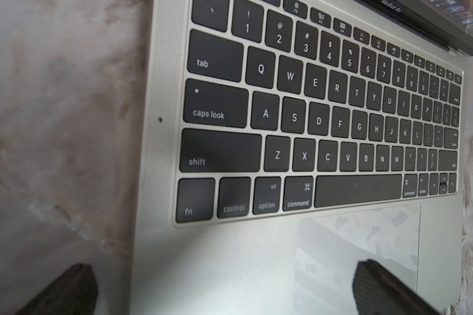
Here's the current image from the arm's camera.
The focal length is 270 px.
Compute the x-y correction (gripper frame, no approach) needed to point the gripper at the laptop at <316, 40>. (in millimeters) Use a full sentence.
In gripper coordinates, pointing the fingers straight at the laptop at <316, 40> calls for a shift of 49mm right and 58mm up.
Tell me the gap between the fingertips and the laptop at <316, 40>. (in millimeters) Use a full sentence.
From the fingertips, the distance to the laptop at <316, 40> comes to 113mm.
